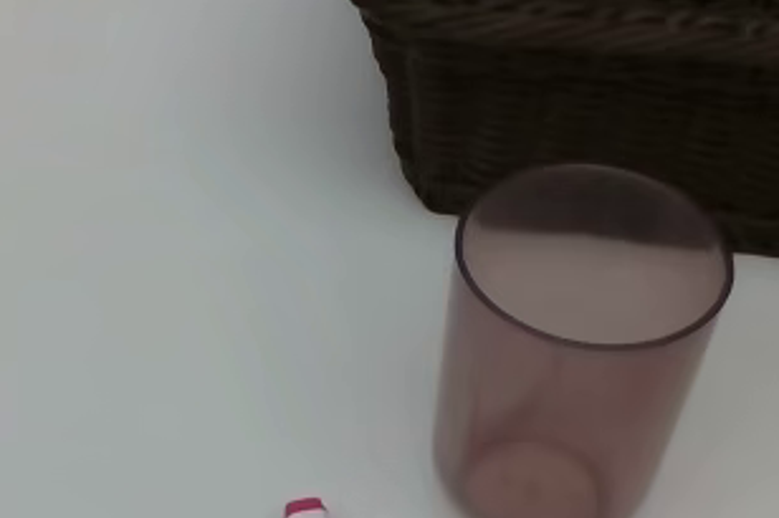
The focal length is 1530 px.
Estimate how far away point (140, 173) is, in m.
0.508
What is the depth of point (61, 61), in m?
0.547
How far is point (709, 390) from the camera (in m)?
0.441
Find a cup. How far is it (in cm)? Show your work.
Pixel: (580, 349)
Opposite edges: (445, 308), (682, 403)
Apparent size = sqrt((682 - 445)^2 + (403 - 308)^2) = 255 px
Physical size ≈ 5.9 cm
Distance = focal length * physical size / apparent size = 1530 * 5.9 / 255 = 35.4 cm
